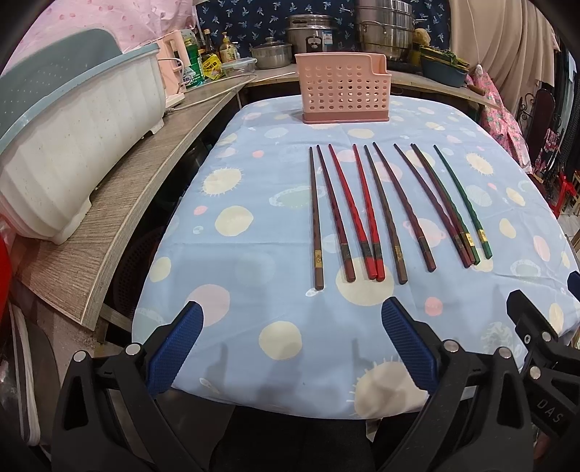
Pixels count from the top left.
How far is the wooden counter at column 109, row 232 from me, looking through this camera?
Answer:
Approx. 18.5 centimetres
The spot at pixel column 386, row 345 and the blue spotted tablecloth at column 254, row 182: which is further from the camera?
Answer:
The blue spotted tablecloth at column 254, row 182
camera to the brown stick at column 314, row 218 distance pls
Answer:
Approx. 24.7 centimetres
How much further away from here is the spot at pixel column 337, row 99 than the spot at pixel column 322, row 340?
Answer:
Approx. 20.0 centimetres
